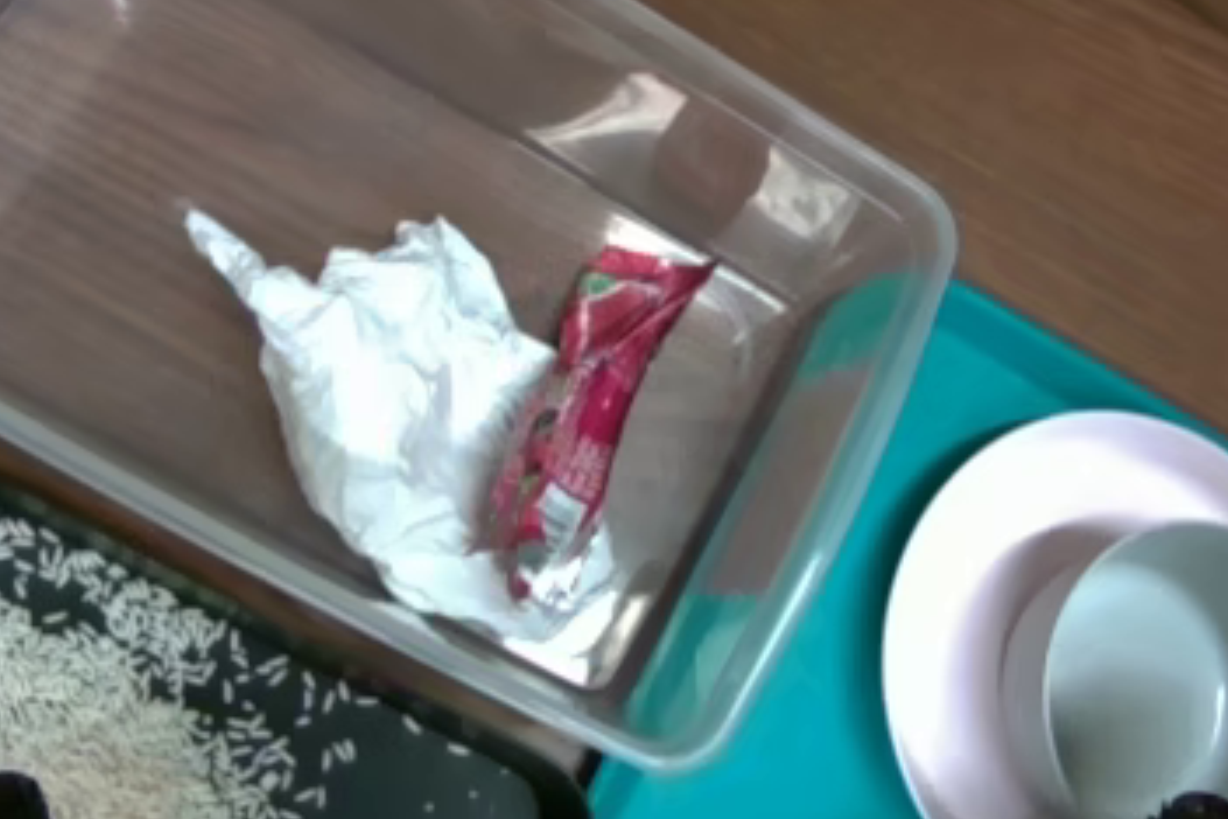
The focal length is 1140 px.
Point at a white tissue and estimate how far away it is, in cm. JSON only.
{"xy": [404, 369], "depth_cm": 34.6}
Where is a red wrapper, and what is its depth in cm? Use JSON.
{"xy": [638, 288], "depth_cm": 39.2}
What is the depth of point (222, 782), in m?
0.355
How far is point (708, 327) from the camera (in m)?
0.411
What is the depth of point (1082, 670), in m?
0.417
